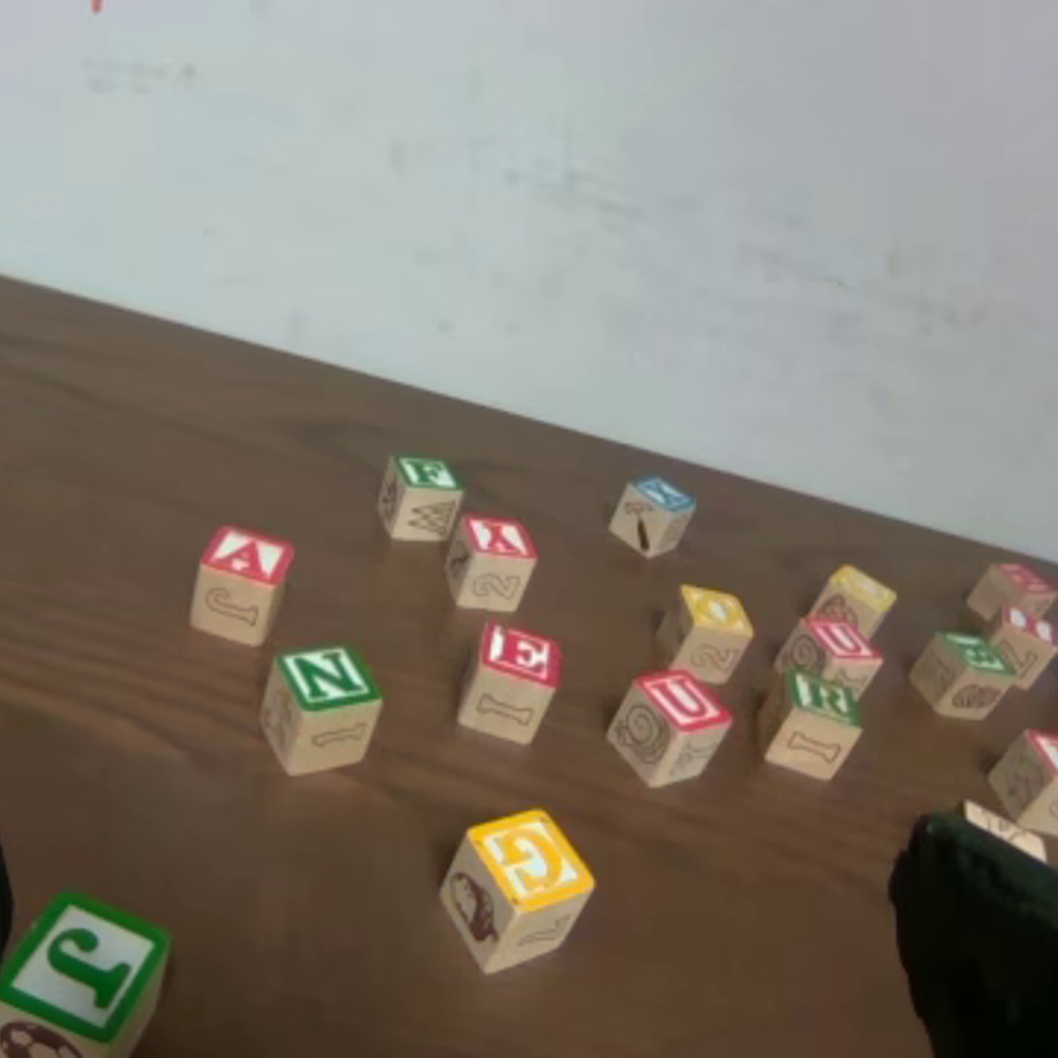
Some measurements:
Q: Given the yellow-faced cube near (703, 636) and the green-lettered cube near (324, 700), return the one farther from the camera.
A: the yellow-faced cube
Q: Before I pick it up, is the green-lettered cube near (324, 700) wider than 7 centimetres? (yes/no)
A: no
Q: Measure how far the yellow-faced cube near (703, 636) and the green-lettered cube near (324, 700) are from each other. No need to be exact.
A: 0.19 metres
